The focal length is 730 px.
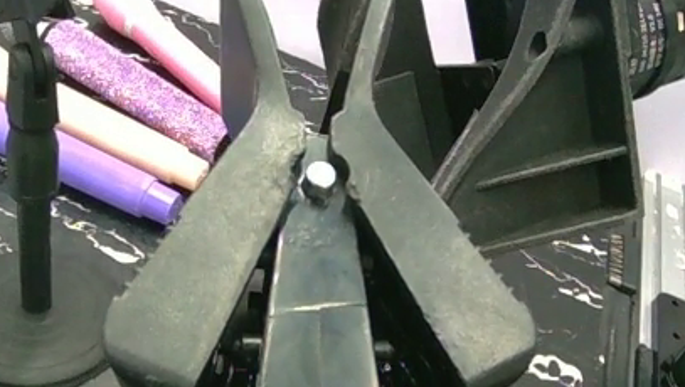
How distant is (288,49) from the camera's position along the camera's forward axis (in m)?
0.81

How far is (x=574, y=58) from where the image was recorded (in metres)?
0.23

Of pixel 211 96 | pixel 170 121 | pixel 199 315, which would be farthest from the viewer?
pixel 211 96

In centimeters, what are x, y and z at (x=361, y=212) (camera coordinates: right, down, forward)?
(0.2, 0.3, 9.3)

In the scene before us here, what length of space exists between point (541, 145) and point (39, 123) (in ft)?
0.72

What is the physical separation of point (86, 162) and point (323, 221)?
0.46 meters

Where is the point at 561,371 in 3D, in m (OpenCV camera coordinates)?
(0.158, 0.128, 0.523)

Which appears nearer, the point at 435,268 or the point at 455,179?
the point at 435,268

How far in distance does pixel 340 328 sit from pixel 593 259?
1.953ft

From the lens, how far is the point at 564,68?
0.771ft

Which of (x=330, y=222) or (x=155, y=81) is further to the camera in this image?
(x=155, y=81)

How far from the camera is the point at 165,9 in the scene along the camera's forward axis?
30.38 inches

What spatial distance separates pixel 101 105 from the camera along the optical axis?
0.56m

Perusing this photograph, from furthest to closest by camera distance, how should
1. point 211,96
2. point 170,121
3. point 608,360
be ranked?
point 211,96, point 170,121, point 608,360

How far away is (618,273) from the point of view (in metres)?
0.63

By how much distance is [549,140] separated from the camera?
0.24 meters

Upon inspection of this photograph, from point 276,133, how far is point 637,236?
64.8cm

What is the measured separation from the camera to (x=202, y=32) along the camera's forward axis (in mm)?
761

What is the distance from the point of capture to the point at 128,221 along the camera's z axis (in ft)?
1.70

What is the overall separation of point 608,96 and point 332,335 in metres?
0.18

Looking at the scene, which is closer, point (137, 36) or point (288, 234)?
point (288, 234)

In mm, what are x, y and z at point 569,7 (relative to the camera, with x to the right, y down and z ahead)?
(67, -55, 223)
